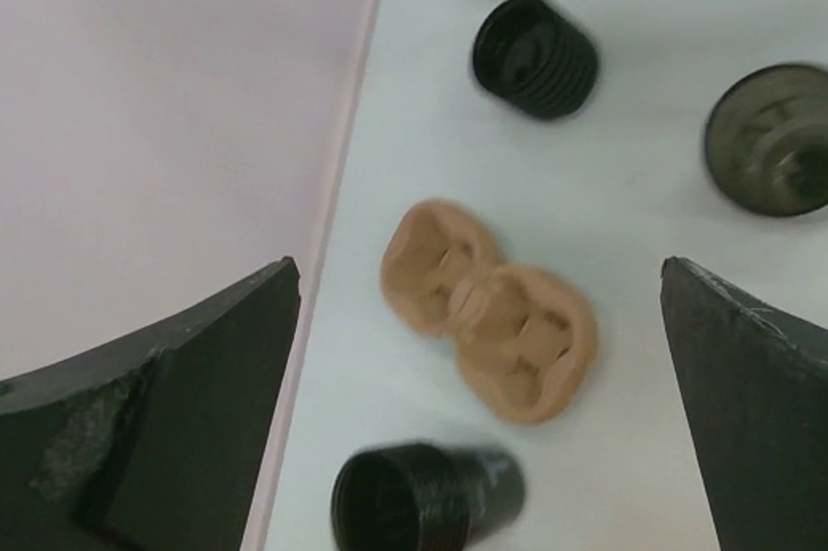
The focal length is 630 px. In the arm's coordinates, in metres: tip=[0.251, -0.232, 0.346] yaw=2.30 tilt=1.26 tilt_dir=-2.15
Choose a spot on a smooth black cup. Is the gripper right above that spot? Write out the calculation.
Smooth black cup: at (438, 519)
Spot straight below the gripper: (809, 343)
Offset right in the picture ≈ -0.210 m
Offset up in the picture ≈ -0.109 m
Picture right, in the arm's axes = (cos(yaw), sin(yaw)) = (cos(2.30), sin(2.30)) = (-0.666, 0.746)
Picture up, in the arm's axes = (-sin(yaw), cos(yaw)) = (-0.746, -0.666)
Move = offset right · picture right + offset up · picture up = -0.210 · (-0.666, 0.746) + (-0.109) · (-0.746, -0.666) = (0.221, -0.084) m
Goal = tip + move = (0.251, -0.232) + (0.221, -0.084) = (0.472, -0.316) m
Length of the move = √(0.221² + (-0.084)²) = 0.236 m
Lined up (within 0.02 m)? 0.236 ≥ 0.02, so no
